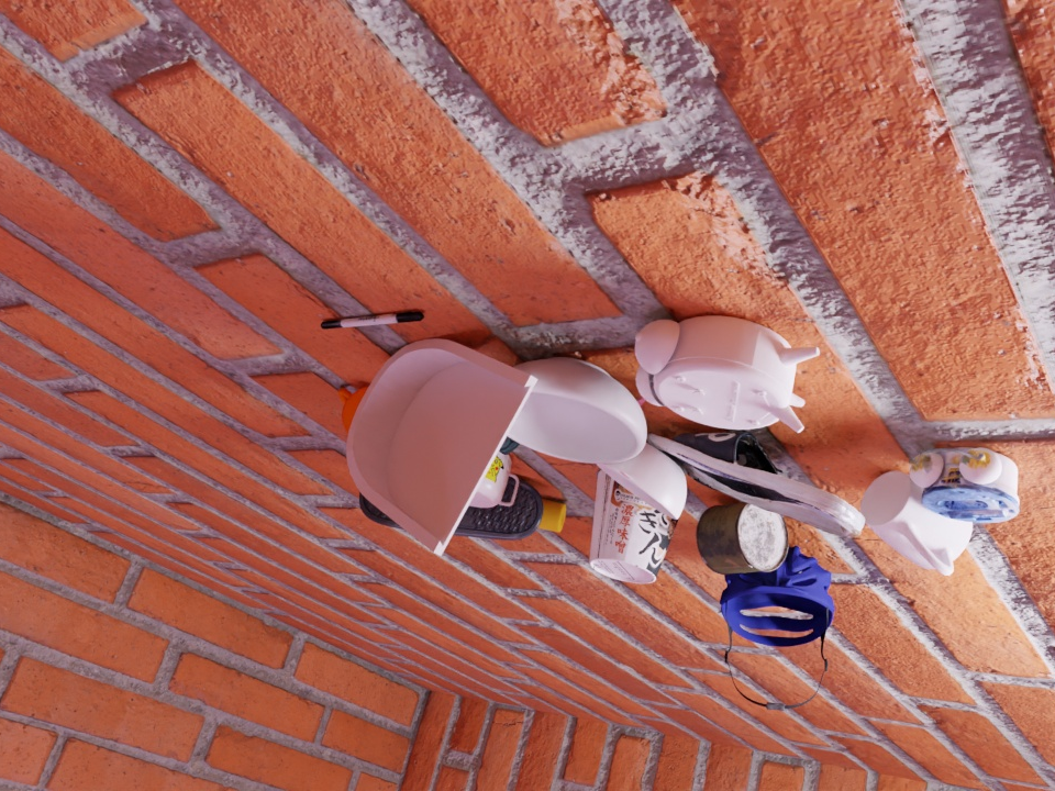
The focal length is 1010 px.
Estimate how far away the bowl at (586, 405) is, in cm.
107.6
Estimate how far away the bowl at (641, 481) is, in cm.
115.8
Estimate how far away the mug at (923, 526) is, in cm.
107.0
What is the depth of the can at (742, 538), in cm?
126.8
